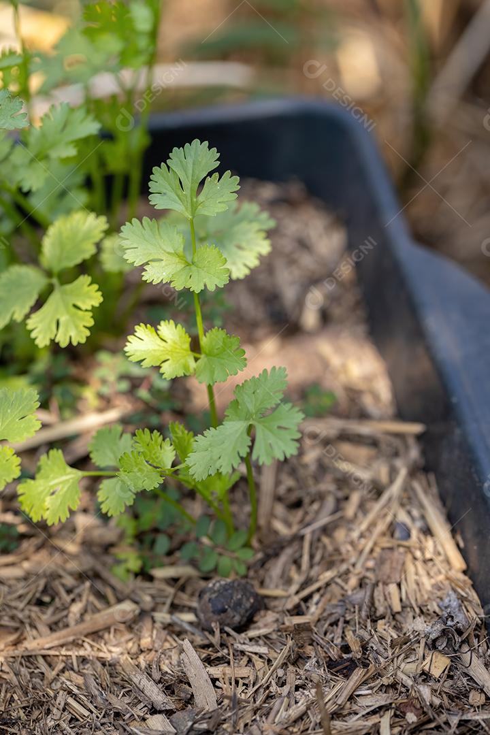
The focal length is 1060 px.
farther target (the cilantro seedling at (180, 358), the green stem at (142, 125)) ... green stem
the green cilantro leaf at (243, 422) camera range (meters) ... 0.279
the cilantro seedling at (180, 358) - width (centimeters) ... 7.2
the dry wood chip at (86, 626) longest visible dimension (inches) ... 1.4
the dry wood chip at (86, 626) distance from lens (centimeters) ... 30.5
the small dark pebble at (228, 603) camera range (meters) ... 0.297
